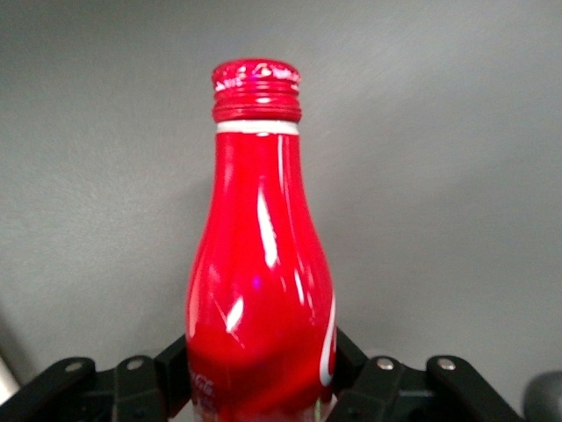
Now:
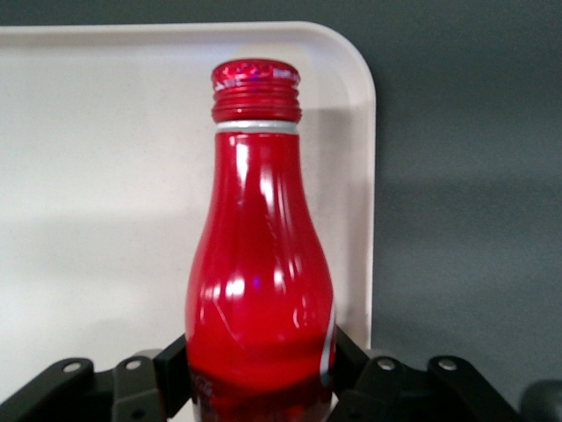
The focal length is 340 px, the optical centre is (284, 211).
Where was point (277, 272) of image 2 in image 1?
moved
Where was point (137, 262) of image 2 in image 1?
out of view
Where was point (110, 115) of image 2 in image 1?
out of view
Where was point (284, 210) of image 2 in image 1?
moved
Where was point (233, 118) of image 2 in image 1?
moved
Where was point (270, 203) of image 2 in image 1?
moved
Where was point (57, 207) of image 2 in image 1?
out of view
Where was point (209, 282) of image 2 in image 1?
moved
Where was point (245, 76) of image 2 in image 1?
moved
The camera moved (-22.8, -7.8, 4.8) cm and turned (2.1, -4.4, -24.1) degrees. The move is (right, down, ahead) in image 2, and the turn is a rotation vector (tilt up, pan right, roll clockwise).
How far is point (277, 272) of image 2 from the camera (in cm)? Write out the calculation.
Same point in image 1: it moved, so can't triangulate
Depth by eye ≈ 10.4 cm
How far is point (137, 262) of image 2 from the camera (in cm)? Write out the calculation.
Same point in image 1: out of view, so can't triangulate
Depth by eye ≈ 16.9 cm
